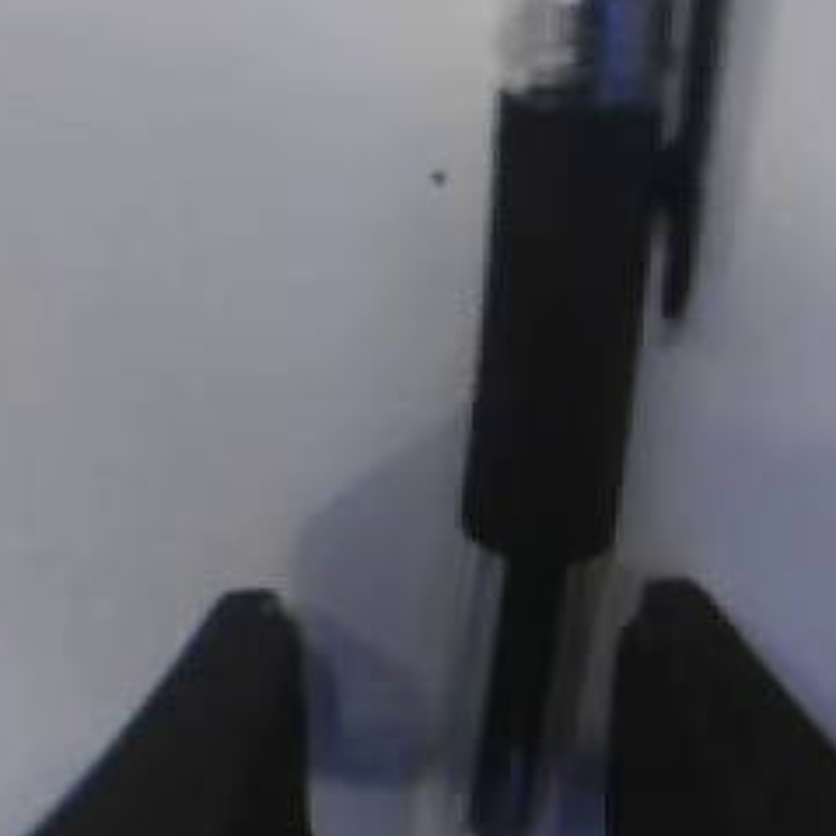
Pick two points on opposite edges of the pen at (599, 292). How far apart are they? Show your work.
Physical size ~ 1.4 cm
Opposite edges: (488, 283), (683, 299)
Apparent size = sqrt((683 - 488)**2 + (299 - 283)**2) = 196 px
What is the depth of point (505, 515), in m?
0.116
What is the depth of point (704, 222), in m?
0.115
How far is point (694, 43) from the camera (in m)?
0.112
